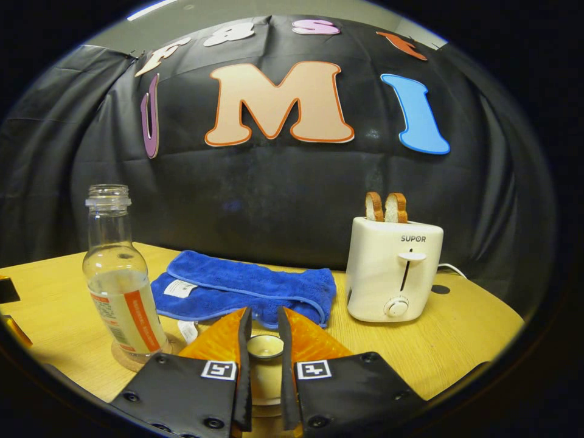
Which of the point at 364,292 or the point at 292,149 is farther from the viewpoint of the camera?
the point at 292,149

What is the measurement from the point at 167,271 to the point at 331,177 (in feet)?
1.454

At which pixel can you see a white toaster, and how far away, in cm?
(393, 267), 23.2 cm

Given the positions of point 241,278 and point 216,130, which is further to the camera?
point 216,130

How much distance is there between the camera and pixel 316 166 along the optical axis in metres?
0.447

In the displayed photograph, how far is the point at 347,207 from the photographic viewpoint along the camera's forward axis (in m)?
0.456

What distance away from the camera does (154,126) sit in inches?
16.05

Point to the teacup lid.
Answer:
[264, 345]

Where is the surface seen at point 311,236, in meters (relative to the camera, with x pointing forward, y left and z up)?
(0.485, -0.049, -0.051)

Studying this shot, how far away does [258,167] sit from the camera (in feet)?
1.525

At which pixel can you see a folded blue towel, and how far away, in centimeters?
[249, 292], 28.5 centimeters

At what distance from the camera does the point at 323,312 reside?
0.243m

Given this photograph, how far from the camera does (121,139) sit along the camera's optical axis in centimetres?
52.2

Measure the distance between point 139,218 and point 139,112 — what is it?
522 millimetres

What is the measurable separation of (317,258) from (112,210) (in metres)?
0.461

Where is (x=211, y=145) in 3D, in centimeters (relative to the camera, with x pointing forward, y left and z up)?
(45.6, 21.2, 22.9)

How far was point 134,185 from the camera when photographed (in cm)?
53.8

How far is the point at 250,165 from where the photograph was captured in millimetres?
466

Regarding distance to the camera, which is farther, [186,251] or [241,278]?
[186,251]

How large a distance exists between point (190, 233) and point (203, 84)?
1.838 feet
